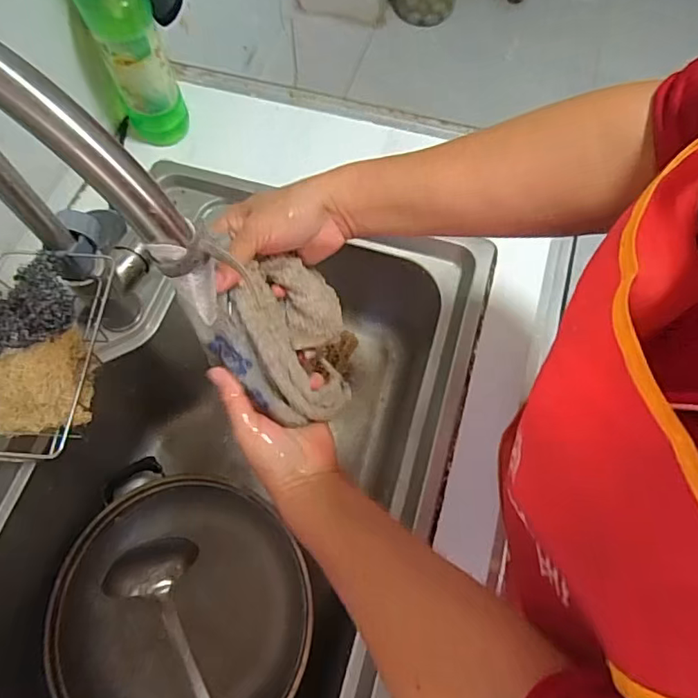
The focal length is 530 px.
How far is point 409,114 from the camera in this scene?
2.323 ft

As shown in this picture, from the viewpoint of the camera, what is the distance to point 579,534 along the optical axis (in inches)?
8.54

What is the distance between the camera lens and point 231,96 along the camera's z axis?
2.385 feet

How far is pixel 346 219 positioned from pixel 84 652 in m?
0.599

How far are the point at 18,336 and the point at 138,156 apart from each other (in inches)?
14.39

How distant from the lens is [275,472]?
0.416 m

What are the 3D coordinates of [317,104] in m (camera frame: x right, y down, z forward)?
(-0.046, -0.340, 0.713)

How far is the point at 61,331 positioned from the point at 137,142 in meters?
0.373

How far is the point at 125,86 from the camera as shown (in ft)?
1.952

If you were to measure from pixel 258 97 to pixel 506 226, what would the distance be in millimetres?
498

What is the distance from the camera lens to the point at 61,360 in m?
0.408

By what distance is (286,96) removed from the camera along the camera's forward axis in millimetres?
721

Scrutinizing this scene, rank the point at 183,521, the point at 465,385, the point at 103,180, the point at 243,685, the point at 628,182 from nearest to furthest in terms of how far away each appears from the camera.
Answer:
the point at 103,180
the point at 628,182
the point at 465,385
the point at 243,685
the point at 183,521

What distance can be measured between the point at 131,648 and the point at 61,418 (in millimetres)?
400

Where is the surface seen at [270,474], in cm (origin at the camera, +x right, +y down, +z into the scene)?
(-6.2, 9.5, 41.6)

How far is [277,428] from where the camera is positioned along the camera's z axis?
1.408 feet

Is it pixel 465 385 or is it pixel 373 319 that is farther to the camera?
pixel 373 319

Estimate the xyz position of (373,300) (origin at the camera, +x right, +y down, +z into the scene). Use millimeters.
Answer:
(34, -75, 791)

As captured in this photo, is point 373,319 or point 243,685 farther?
point 373,319

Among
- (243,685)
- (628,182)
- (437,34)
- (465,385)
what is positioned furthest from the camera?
(437,34)

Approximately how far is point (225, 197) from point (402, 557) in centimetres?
48.9

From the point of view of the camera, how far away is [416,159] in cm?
37.0

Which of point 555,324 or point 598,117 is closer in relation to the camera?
point 598,117
